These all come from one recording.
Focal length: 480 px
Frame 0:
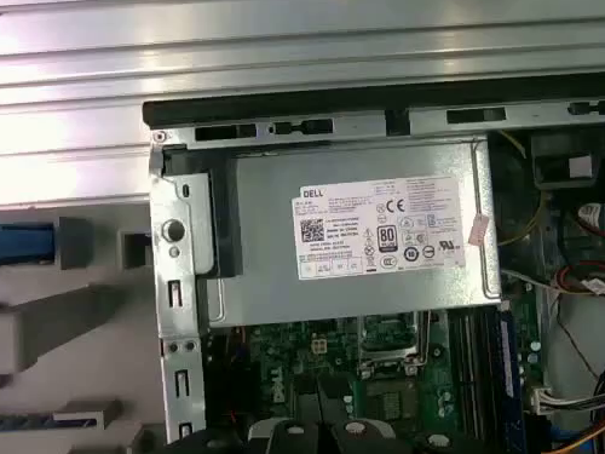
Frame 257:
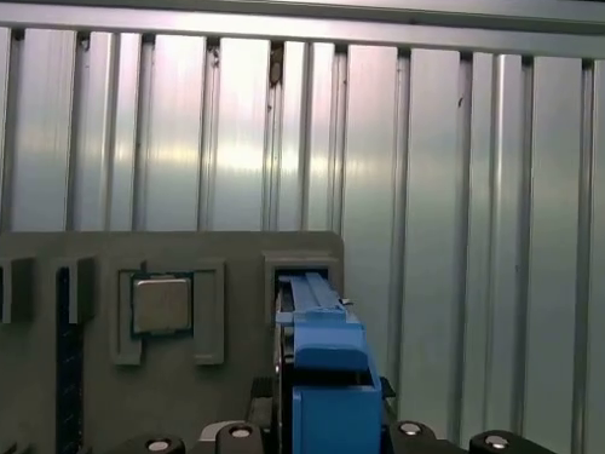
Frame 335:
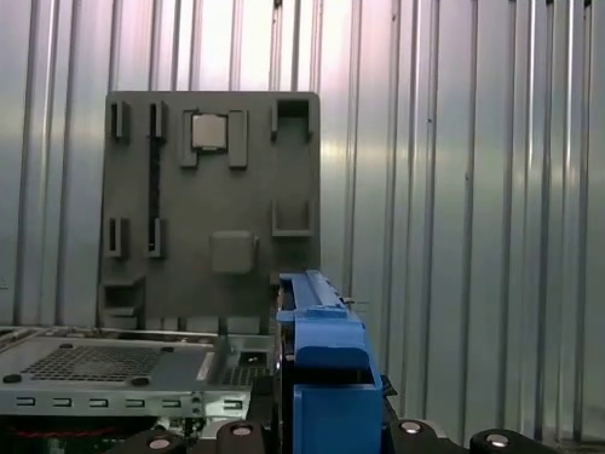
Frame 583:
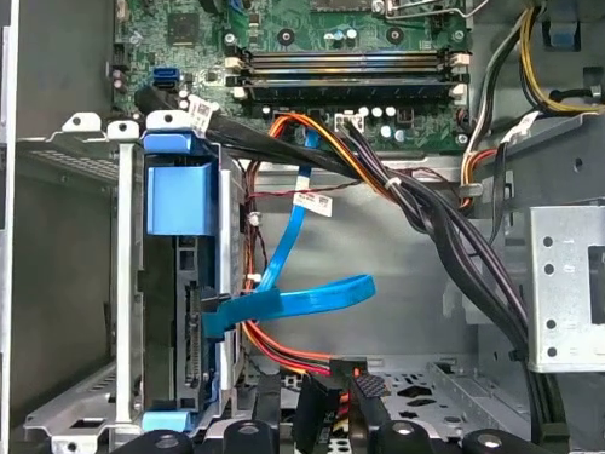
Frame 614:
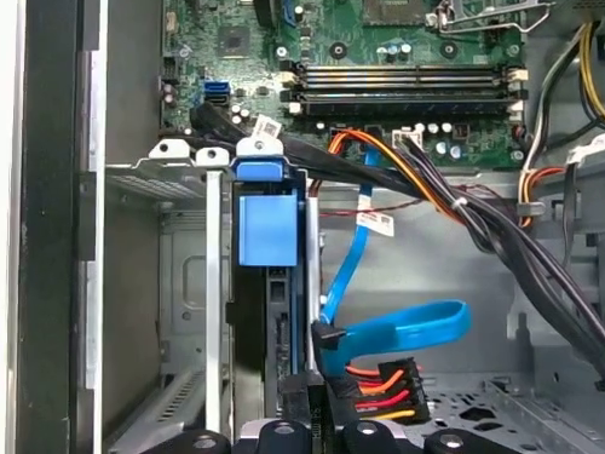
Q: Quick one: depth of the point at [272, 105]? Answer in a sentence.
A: The range from the camera to the point at [272, 105] is 32 cm.
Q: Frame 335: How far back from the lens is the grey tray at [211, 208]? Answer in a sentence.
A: Measured from the camera, the grey tray at [211, 208] is 46 cm away.
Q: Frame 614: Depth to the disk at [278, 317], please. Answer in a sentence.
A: The disk at [278, 317] lies at roughly 18 cm from the camera.
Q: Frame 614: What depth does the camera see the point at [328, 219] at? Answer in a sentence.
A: The point at [328, 219] is at a depth of 34 cm.
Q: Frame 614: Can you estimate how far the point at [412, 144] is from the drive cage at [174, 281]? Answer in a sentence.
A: Between the drive cage at [174, 281] and the point at [412, 144], the distance is 18 cm.
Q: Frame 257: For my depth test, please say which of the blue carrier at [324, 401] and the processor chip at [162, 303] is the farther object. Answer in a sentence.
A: Seen from the camera, of the blue carrier at [324, 401] and the processor chip at [162, 303] the further one is the processor chip.
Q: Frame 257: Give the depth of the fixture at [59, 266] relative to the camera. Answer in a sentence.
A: From where the picture was taken, the fixture at [59, 266] is about 26 cm away.
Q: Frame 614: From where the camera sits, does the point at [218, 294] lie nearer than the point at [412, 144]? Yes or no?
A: Yes.
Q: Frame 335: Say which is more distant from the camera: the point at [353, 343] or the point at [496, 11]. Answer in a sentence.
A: Between the point at [353, 343] and the point at [496, 11], the greater distance from the camera belongs to the point at [496, 11].
